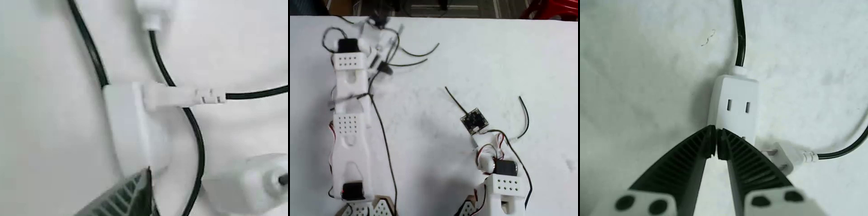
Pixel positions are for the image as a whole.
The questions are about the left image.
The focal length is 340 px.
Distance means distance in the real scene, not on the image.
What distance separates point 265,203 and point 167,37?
10.0 cm

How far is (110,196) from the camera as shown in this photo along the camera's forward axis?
113mm

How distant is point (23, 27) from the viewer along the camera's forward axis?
0.21 meters

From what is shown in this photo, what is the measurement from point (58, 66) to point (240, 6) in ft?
0.36

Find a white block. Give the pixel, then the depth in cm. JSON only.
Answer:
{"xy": [135, 129], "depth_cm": 17.5}

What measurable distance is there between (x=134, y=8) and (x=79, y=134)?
0.08 m

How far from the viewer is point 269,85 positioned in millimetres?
175

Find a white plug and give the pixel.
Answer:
(240, 186)

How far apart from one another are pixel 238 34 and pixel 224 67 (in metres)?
0.02

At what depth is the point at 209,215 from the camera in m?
0.18

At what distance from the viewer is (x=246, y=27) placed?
17.8 centimetres

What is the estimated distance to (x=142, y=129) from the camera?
17.4 centimetres

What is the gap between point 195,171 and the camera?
0.19 m

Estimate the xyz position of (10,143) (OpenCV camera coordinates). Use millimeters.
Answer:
(-81, 21, 214)

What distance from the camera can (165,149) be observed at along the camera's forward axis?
18.3 centimetres

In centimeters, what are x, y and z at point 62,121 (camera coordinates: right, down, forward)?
(-4.9, 0.8, 20.8)
